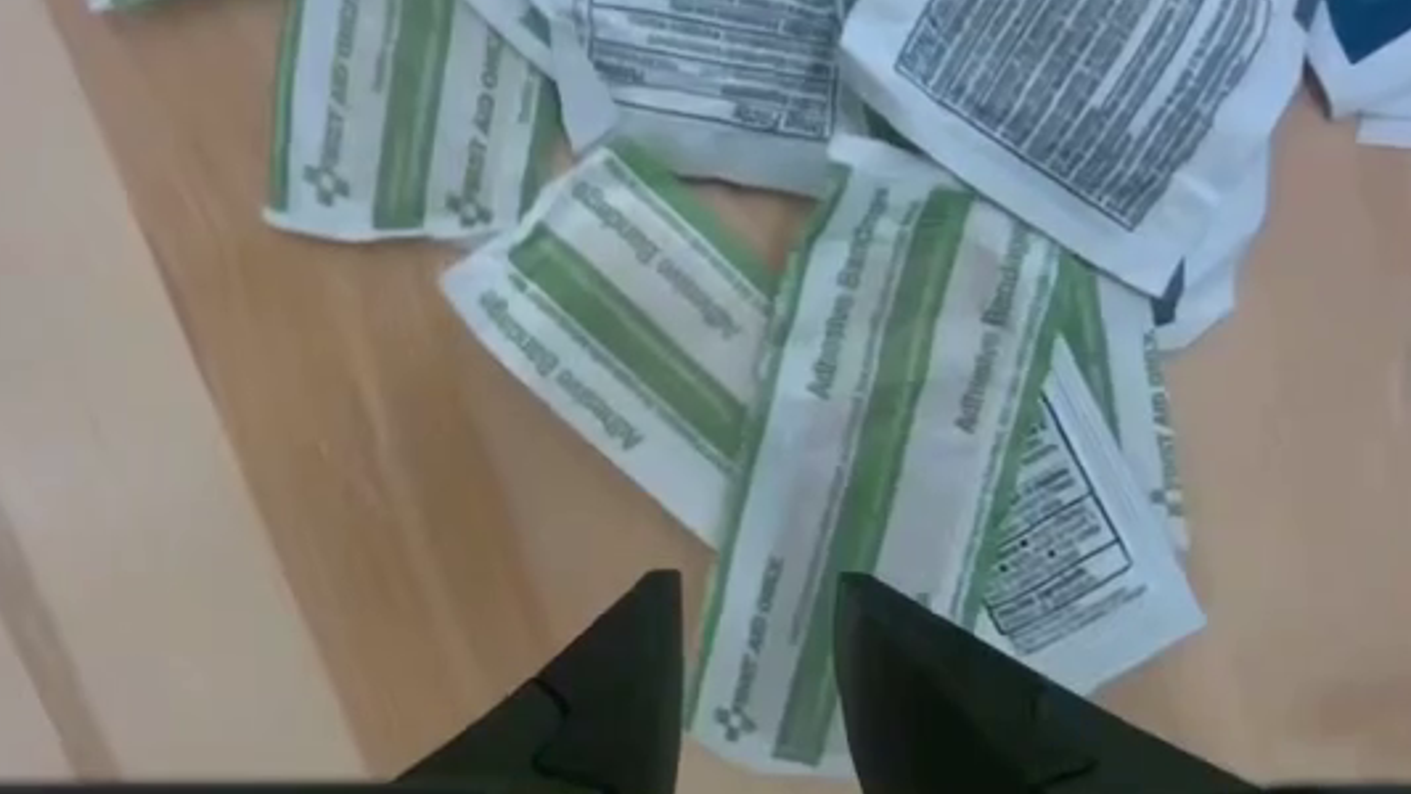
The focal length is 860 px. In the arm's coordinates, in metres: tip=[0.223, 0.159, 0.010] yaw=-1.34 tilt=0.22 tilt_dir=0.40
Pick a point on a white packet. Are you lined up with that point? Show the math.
White packet: pixel (416, 128)
Going straight down, the gripper lands at: (756, 570)
Error right in the picture ≈ -0.047 m
Error up in the picture ≈ 0.061 m
Picture right, in the arm's axes = (cos(yaw), sin(yaw)) = (cos(-1.34), sin(-1.34)) = (0.229, -0.973)
Picture up, in the arm's axes = (-sin(yaw), cos(yaw)) = (0.973, 0.229)
Move = error right * picture right + error up * picture up = -0.047 * (0.229, -0.973) + 0.061 * (0.973, 0.229) = (0.049, 0.060) m
New position = tip + move = (0.223, 0.159) + (0.049, 0.060) = (0.272, 0.219) m
Distance to move = sqrt(0.049^2 + 0.060^2) = 0.077 m
Lined up (within 0.02 m)? 0.077 >= 0.02, so no
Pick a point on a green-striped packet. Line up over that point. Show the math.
Green-striped packet: pixel (610, 297)
Going straight down, the gripper lands at: (756, 570)
Error right in the picture ≈ -0.021 m
Error up in the picture ≈ 0.039 m
Picture right, in the arm's axes = (cos(yaw), sin(yaw)) = (cos(-1.34), sin(-1.34)) = (0.229, -0.973)
Picture up, in the arm's axes = (-sin(yaw), cos(yaw)) = (0.973, 0.229)
Move = error right * picture right + error up * picture up = -0.021 * (0.229, -0.973) + 0.039 * (0.973, 0.229) = (0.033, 0.029) m
New position = tip + move = (0.223, 0.159) + (0.033, 0.029) = (0.256, 0.188) m
Distance to move = sqrt(0.033^2 + 0.029^2) = 0.044 m
Lined up before moving (within 0.02 m)? 0.044 >= 0.02, so no
